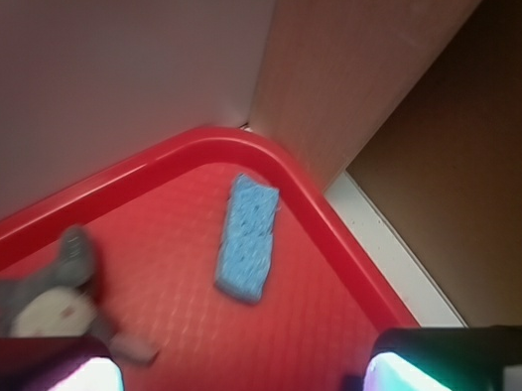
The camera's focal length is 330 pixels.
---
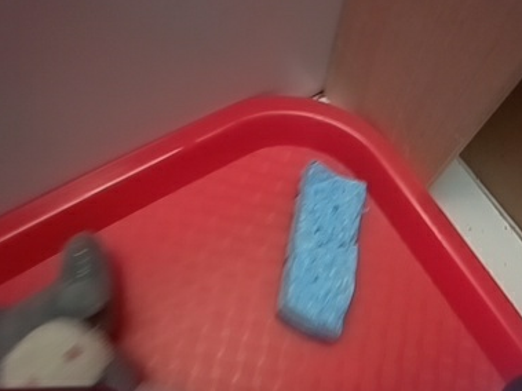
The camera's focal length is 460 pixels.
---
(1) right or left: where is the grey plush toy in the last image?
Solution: left
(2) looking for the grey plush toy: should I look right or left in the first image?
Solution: left
